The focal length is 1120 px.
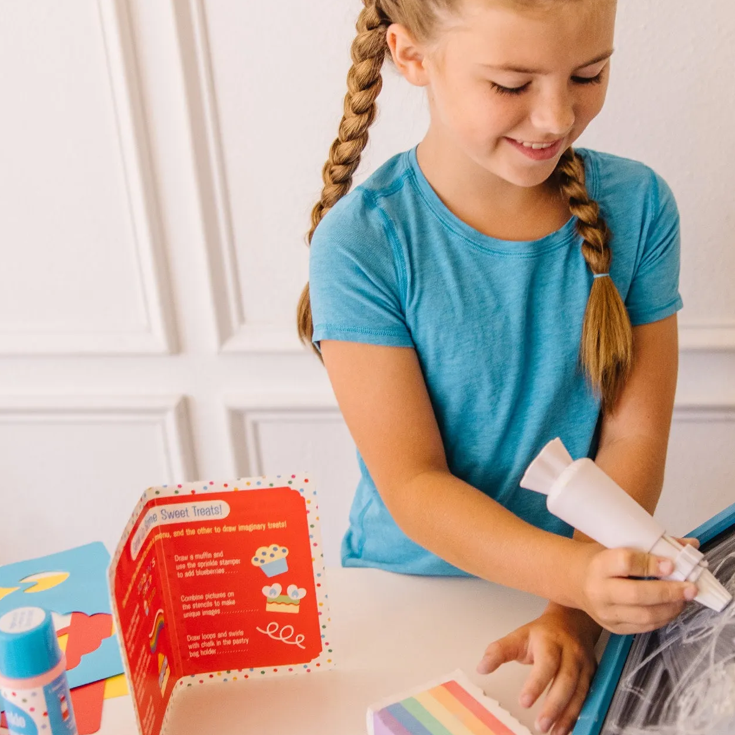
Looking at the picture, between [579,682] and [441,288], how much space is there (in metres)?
0.37

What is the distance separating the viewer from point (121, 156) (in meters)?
1.49

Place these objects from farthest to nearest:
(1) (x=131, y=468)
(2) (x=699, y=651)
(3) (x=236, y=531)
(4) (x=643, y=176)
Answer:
1. (1) (x=131, y=468)
2. (4) (x=643, y=176)
3. (3) (x=236, y=531)
4. (2) (x=699, y=651)

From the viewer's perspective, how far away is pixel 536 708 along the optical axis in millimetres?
852

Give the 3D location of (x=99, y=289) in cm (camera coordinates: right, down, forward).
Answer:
(-37, -11, 158)

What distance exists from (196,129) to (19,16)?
0.84 feet

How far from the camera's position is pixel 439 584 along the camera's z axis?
103 cm

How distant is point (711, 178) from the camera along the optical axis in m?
1.33

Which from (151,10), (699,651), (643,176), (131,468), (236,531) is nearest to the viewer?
(699,651)

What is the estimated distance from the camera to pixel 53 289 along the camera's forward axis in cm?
160

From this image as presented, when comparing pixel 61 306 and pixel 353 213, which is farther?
pixel 61 306

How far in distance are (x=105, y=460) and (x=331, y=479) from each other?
0.35 m

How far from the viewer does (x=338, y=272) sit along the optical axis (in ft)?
3.28

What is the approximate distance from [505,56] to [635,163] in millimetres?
280

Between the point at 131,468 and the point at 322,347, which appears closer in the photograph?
the point at 322,347

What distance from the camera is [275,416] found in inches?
63.0

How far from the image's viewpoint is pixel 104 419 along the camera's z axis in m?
1.67

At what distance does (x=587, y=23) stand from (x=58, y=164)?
2.90 ft

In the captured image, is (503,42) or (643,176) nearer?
(503,42)

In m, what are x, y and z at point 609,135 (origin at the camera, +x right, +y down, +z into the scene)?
(0.29, -0.28, 1.33)

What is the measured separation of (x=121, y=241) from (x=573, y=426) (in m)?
0.74

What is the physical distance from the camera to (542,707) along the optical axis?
849 millimetres

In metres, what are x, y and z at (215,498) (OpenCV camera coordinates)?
(-0.12, 0.10, 0.88)
